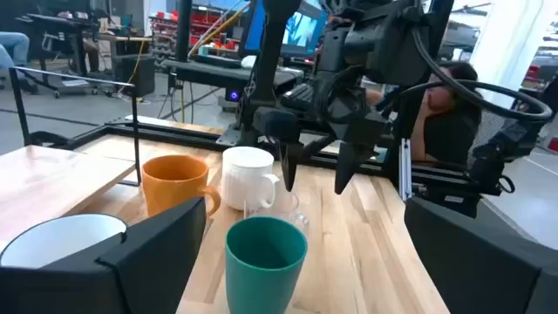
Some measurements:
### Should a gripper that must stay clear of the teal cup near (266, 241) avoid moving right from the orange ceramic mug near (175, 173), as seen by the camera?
yes

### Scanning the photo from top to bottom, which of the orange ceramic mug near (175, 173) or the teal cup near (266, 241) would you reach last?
the teal cup

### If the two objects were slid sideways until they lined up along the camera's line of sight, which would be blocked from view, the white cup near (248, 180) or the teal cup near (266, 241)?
the white cup

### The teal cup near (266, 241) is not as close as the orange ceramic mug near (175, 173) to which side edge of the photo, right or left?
left

